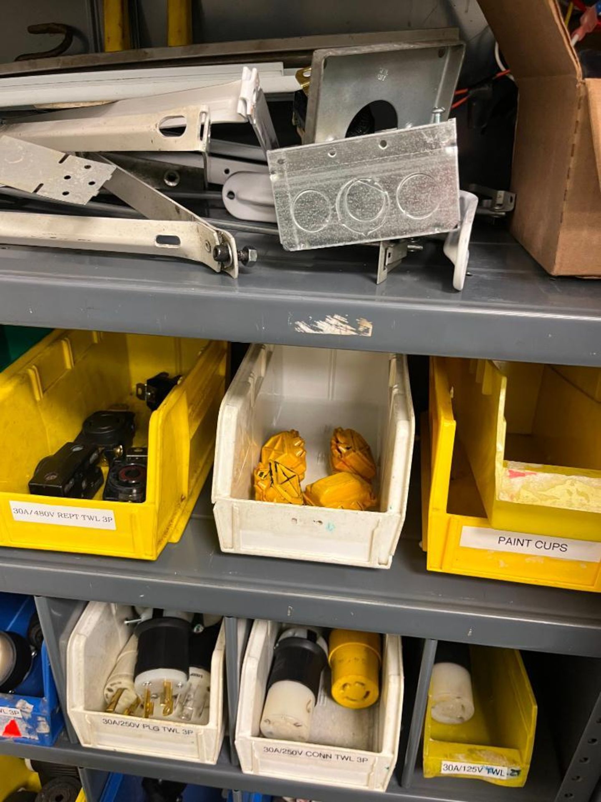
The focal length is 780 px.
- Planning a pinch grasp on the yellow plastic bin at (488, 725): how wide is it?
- 99mm.
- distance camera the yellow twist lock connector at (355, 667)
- 693mm.
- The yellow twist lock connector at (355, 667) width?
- 42mm.
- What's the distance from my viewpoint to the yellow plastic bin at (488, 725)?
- 718mm.
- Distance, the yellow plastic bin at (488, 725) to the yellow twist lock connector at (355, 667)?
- 140mm.
